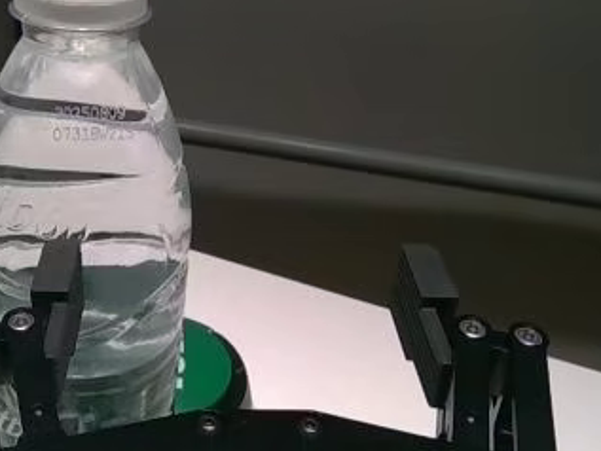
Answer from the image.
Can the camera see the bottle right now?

Yes.

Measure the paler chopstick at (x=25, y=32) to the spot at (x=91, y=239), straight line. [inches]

I don't see the paler chopstick anywhere in the frame.

